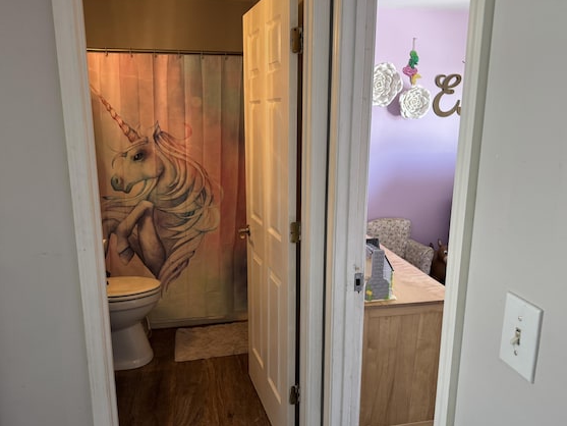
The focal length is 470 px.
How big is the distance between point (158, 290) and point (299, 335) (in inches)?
50.4

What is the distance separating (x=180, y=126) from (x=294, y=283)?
1700 millimetres

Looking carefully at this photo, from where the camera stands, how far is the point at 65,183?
1.41m

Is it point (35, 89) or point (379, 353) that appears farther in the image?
point (379, 353)

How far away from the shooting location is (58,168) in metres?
1.40

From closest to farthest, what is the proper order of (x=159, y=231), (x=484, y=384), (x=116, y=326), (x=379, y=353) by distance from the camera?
(x=484, y=384), (x=379, y=353), (x=116, y=326), (x=159, y=231)

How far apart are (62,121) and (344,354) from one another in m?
1.23

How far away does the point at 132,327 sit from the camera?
2.90m

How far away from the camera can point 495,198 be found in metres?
0.75

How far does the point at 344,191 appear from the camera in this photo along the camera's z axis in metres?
1.60

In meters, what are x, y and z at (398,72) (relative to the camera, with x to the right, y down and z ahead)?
(0.91, -1.11, 3.69)

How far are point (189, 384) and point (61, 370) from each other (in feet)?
4.13

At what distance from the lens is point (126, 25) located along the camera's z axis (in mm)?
3067

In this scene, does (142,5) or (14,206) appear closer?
(14,206)

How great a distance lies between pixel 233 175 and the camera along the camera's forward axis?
3.30 metres

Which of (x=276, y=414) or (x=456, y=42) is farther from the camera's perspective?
(x=456, y=42)

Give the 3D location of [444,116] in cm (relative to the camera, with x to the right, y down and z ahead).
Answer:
(134, -80, 387)

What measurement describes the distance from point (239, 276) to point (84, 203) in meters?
2.13

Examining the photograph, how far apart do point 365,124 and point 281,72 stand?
43 cm

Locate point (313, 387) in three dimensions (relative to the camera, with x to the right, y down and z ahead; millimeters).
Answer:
(118, 696, 1852)

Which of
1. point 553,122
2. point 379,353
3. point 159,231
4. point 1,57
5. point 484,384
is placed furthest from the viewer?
point 159,231

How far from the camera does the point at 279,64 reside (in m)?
1.81

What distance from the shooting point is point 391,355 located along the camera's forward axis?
79.6 inches
